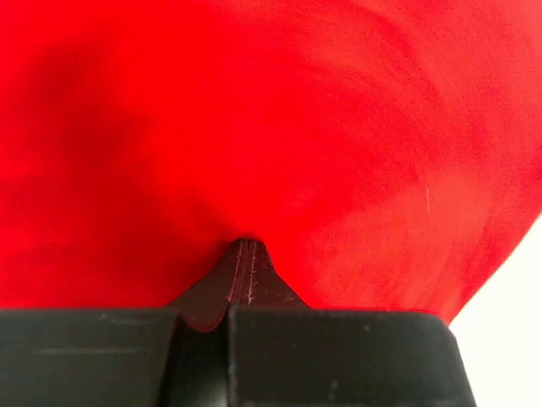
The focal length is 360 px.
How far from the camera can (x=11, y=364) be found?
0.031 meters

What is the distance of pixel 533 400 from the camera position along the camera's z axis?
1.220ft

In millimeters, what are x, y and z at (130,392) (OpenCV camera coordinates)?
(-12, 16, 30)

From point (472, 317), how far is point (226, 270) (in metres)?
0.220

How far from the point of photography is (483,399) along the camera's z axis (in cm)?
32.5

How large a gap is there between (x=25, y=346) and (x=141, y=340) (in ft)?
0.034

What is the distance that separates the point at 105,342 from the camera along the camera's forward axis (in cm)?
3.2

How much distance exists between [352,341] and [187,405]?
3.0 centimetres

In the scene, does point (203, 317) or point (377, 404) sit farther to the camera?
point (203, 317)

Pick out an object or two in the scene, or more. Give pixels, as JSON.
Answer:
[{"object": "red cloth", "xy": [269, 122]}]

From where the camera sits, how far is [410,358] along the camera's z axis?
32 mm

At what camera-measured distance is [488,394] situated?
1.061ft

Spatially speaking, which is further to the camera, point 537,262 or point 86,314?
point 537,262

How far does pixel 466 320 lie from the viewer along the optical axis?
251mm

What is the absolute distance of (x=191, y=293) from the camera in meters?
0.090

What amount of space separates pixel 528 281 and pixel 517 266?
27 millimetres

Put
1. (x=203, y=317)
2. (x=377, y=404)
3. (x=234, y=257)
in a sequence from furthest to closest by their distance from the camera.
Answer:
(x=234, y=257) > (x=203, y=317) > (x=377, y=404)

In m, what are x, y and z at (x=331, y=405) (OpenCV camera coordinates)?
(0.005, 0.017, 0.029)
